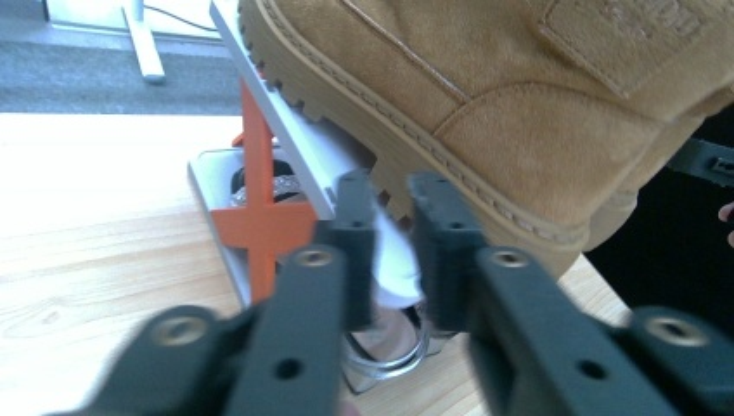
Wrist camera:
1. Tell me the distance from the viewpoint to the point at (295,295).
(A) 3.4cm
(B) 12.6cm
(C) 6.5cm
C
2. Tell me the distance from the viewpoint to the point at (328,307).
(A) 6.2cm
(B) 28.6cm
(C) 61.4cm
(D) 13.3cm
A
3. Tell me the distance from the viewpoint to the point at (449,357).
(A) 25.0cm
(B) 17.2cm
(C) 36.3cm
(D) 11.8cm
C
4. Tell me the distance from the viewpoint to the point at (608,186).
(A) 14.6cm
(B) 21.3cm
A
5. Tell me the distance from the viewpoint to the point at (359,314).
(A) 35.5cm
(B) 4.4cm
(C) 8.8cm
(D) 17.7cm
C
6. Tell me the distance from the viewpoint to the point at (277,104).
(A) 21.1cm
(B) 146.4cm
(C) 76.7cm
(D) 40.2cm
A
